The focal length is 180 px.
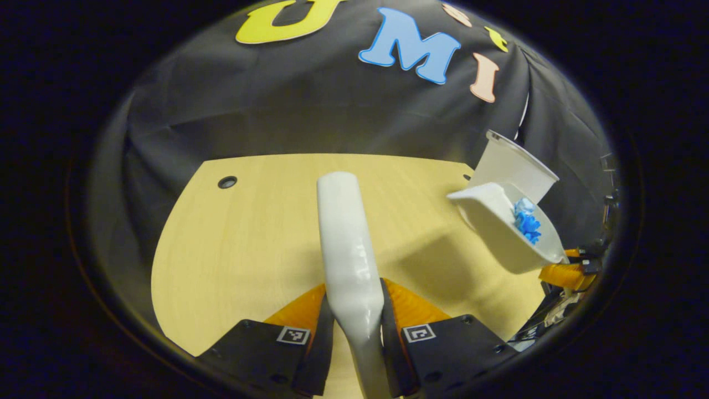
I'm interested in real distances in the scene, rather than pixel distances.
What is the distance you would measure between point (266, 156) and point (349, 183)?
50.7 centimetres

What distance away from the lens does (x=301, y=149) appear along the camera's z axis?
570mm

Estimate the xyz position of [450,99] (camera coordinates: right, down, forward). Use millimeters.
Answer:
(415, -500, 552)

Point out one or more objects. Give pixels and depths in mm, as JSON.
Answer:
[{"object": "broom", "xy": [346, 244], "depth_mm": 125}]

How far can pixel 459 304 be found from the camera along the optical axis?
9.20 inches

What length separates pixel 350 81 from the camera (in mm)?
445

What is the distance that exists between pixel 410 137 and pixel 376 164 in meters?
0.216

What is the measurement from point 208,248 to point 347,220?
306mm

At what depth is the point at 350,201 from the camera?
0.479 ft

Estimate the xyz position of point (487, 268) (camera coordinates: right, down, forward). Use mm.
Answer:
(320, 184, 304)

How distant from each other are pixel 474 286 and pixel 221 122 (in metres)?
0.882

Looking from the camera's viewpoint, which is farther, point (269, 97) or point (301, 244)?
point (269, 97)

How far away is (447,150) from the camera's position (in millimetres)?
731

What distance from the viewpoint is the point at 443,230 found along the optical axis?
390 millimetres

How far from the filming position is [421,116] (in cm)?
58.9

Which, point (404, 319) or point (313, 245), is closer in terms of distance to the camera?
point (404, 319)

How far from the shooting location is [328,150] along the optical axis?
1.974ft

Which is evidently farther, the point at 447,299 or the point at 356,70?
the point at 356,70
